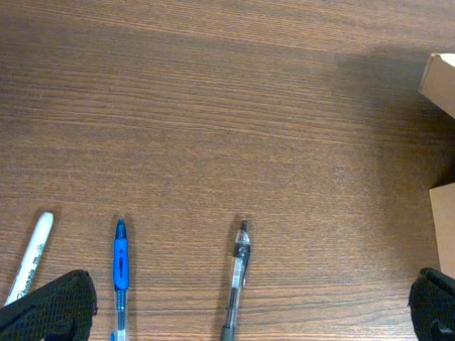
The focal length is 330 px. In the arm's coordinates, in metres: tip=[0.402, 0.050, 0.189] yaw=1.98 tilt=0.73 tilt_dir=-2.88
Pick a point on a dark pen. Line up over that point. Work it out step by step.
Dark pen: at (236, 276)
Where the gripper would land: (227, 268)
Error right in the image ≈ 0.007 m
Error up in the image ≈ -0.007 m
Image right, in the arm's axes = (cos(yaw), sin(yaw)) = (cos(1.98), sin(1.98)) = (-0.398, 0.917)
Image up, in the arm's axes = (-sin(yaw), cos(yaw)) = (-0.917, -0.398)
Move = error right × image right + error up × image up = 0.007 × (-0.398, 0.917) + (-0.007) × (-0.917, -0.398) = (0.004, 0.009) m
Target = tip + move = (0.402, 0.050) + (0.004, 0.009) = (0.406, 0.059) m
Distance to move = √(0.004² + 0.009²) = 0.010 m
Lined up before the move (within 0.02 m)? 0.010 < 0.02, so yes
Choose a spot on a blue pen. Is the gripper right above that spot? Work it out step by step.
Blue pen: at (120, 266)
Where the gripper would land: (227, 268)
Error right in the image ≈ -0.087 m
Error up in the image ≈ 0.001 m
Image right, in the arm's axes = (cos(yaw), sin(yaw)) = (cos(1.98), sin(1.98)) = (-0.398, 0.917)
Image up, in the arm's axes = (-sin(yaw), cos(yaw)) = (-0.917, -0.398)
Move = error right × image right + error up × image up = -0.087 × (-0.398, 0.917) + 0.001 × (-0.917, -0.398) = (0.034, -0.080) m
Target = tip + move = (0.402, 0.050) + (0.034, -0.080) = (0.436, -0.030) m
Distance to move = √(0.034² + (-0.080)²) = 0.087 m
Lined up (within 0.02 m)? 0.087 ≥ 0.02, so no
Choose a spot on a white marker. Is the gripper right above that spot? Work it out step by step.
White marker: at (30, 256)
Where the gripper would land: (227, 268)
Error right in the image ≈ -0.156 m
Error up in the image ≈ 0.008 m
Image right, in the arm's axes = (cos(yaw), sin(yaw)) = (cos(1.98), sin(1.98)) = (-0.398, 0.917)
Image up, in the arm's axes = (-sin(yaw), cos(yaw)) = (-0.917, -0.398)
Move = error right × image right + error up × image up = -0.156 × (-0.398, 0.917) + 0.008 × (-0.917, -0.398) = (0.055, -0.146) m
Target = tip + move = (0.402, 0.050) + (0.055, -0.146) = (0.457, -0.096) m
Distance to move = √(0.055² + (-0.146)²) = 0.156 m
Lined up (within 0.02 m)? 0.156 ≥ 0.02, so no
